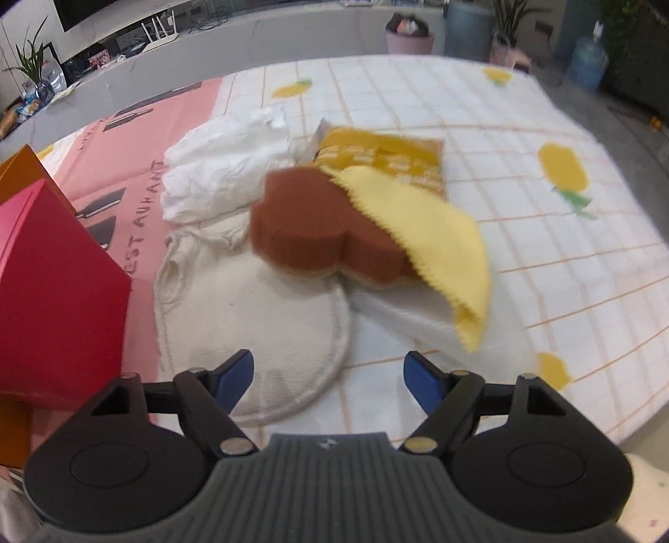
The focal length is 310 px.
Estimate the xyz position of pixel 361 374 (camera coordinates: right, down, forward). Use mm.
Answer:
(18, 53, 173)

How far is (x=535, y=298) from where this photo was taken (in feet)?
0.603

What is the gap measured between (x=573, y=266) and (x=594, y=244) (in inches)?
1.82

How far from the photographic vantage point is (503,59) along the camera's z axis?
40.15 inches

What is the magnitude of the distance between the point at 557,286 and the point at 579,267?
0.035m

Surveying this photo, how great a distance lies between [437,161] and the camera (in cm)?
21.3

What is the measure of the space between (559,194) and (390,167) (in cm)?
17.8

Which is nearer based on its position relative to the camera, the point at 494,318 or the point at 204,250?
the point at 494,318

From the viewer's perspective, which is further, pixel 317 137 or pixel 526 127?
pixel 526 127

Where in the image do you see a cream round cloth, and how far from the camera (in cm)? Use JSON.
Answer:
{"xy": [268, 330], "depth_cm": 18.5}

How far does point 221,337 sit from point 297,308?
0.166ft

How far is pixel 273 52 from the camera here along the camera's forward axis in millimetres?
1205

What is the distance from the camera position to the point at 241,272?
0.204 m

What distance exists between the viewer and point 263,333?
0.184 metres

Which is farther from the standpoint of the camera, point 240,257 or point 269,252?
point 240,257

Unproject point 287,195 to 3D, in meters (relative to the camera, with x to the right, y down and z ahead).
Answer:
(-0.023, -0.049, 0.171)

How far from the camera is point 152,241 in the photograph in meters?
0.229

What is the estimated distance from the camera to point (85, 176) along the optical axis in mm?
299

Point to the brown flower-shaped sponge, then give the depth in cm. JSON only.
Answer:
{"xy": [322, 226], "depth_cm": 16.0}
